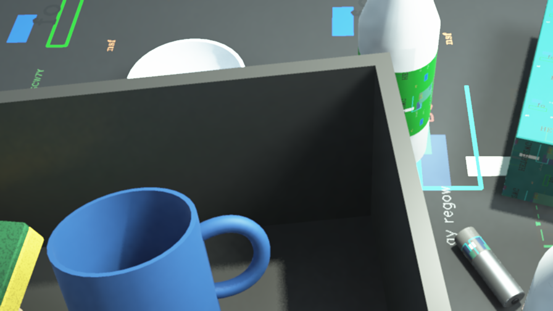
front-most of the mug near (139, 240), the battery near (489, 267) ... the mug
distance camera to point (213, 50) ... 70.6 centimetres
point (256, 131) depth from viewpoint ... 52.8 centimetres
